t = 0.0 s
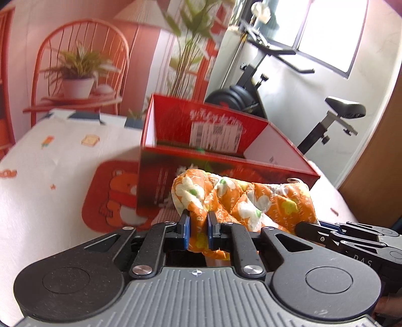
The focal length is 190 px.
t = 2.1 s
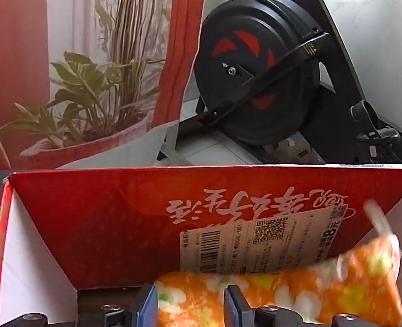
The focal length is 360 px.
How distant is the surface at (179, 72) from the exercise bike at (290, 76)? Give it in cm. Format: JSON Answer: {"answer_cm": 32.9}
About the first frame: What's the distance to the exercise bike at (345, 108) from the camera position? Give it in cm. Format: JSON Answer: {"answer_cm": 65.2}
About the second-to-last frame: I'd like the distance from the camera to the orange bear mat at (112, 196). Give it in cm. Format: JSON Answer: {"answer_cm": 29.6}
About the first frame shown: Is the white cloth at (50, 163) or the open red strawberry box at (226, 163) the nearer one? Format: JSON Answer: {"answer": "open red strawberry box"}
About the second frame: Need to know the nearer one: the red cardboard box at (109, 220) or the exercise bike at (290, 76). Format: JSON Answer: {"answer": "red cardboard box"}
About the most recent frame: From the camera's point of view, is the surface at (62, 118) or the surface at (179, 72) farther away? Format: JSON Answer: {"answer": "surface at (179, 72)"}
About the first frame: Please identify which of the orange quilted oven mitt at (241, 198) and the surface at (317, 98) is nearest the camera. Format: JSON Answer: {"answer": "orange quilted oven mitt at (241, 198)"}
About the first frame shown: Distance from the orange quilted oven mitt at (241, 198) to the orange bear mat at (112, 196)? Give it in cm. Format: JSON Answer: {"answer_cm": 21.8}
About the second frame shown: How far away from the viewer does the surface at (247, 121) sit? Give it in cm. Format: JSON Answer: {"answer_cm": 115.4}
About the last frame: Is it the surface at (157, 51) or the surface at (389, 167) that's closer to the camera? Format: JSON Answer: {"answer": "surface at (389, 167)"}
